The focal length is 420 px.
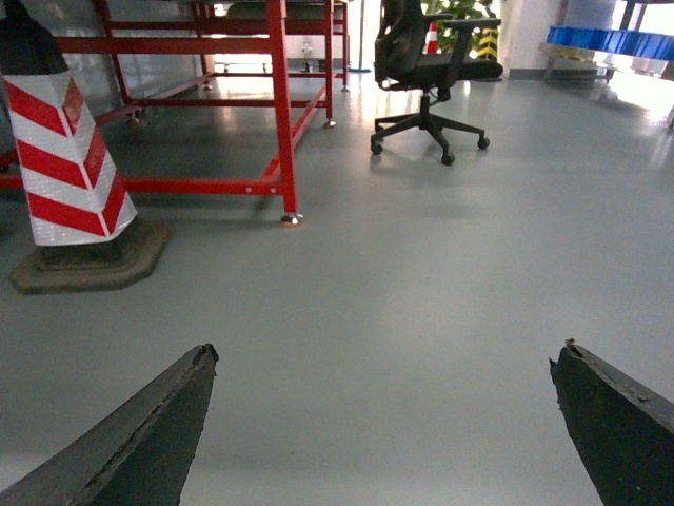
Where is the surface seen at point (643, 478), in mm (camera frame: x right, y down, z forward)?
(53, 38, 73)

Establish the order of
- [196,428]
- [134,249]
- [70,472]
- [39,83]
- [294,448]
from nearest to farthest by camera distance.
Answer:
[70,472], [196,428], [294,448], [39,83], [134,249]

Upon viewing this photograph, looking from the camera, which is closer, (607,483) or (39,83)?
(607,483)

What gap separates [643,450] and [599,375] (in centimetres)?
1.5

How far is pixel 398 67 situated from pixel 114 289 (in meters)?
1.49

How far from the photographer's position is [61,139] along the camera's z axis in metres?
1.02

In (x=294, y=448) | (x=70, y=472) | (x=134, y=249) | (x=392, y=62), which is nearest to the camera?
(x=70, y=472)

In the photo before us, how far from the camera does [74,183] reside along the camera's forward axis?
1.07 metres

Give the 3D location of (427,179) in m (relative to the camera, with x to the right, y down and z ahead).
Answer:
(0.364, -0.352, 1.805)

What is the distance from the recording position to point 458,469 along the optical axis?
0.69 metres

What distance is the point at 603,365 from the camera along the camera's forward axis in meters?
0.09

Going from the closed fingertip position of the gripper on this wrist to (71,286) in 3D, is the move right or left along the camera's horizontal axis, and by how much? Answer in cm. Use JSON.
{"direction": "left", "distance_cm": 72.1}

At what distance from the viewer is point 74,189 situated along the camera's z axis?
42.29 inches

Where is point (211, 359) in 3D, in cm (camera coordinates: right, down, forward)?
(-3.2, 2.4, 10.2)

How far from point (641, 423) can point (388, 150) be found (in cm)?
219.0

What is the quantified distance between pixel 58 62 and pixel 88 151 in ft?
0.69

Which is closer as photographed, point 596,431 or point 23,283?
point 596,431

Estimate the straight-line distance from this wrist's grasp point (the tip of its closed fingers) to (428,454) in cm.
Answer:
70.0

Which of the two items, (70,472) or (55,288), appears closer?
(70,472)

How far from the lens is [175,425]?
0.274ft

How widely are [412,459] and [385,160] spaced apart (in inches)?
60.82

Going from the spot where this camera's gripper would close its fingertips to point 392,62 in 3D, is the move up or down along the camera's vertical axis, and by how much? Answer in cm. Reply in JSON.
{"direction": "up", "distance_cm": 93.1}

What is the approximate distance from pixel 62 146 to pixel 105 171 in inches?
5.20

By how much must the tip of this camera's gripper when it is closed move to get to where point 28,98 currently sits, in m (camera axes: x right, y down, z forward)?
(-0.741, -0.405, 0.882)

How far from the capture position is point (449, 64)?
1.84 metres

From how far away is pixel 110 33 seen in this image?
2.38 meters

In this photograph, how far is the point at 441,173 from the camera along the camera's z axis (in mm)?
1871
